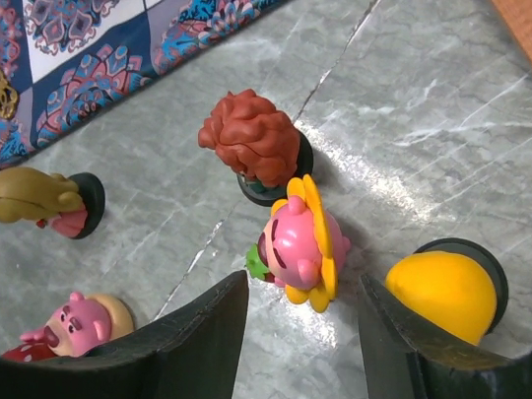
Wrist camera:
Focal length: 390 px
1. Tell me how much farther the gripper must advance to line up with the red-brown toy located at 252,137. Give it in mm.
The red-brown toy located at 252,137 is 53 mm ahead.
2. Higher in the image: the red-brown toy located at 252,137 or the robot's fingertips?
In the image, the red-brown toy located at 252,137 appears higher than the robot's fingertips.
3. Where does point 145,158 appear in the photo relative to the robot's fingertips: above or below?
Point 145,158 appears above the robot's fingertips in the photo.
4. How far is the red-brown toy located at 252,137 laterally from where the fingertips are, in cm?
Roughly 2.1 cm left.
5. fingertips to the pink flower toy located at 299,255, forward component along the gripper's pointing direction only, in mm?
7 mm from the fingertips.
